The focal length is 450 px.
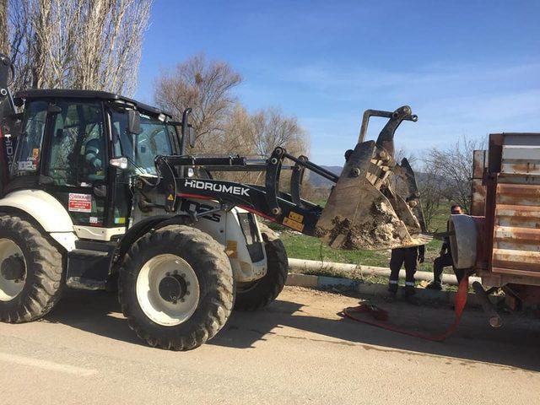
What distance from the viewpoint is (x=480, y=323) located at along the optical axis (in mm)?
6191

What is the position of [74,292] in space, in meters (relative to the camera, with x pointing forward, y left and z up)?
(7.04, 3.02, -1.39)

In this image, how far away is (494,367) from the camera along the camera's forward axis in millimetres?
4598

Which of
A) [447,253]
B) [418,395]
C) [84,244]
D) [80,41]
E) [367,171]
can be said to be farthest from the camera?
[80,41]

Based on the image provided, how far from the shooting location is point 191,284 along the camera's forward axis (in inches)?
193

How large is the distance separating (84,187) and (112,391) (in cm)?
268

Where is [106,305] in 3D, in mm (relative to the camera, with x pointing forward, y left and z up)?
(6426, 2307, -1448)

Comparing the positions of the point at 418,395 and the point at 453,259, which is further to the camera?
the point at 453,259

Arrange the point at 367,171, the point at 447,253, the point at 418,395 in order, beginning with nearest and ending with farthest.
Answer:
the point at 418,395 → the point at 367,171 → the point at 447,253

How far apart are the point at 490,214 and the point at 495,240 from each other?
0.90 ft

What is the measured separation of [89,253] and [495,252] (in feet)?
14.5

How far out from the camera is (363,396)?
385 centimetres

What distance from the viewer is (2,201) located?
18.4 ft

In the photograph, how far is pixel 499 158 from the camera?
4.48 meters

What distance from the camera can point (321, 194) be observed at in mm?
16078

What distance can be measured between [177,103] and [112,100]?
80.7 ft

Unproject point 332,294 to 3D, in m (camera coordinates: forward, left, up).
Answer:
(7.52, -1.03, -1.51)

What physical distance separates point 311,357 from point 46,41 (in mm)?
10552

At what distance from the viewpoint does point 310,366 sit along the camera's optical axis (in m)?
4.48

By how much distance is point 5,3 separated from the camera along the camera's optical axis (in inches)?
449

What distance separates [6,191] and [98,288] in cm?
207

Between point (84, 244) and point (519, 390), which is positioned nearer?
point (519, 390)

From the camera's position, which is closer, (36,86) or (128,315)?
(128,315)
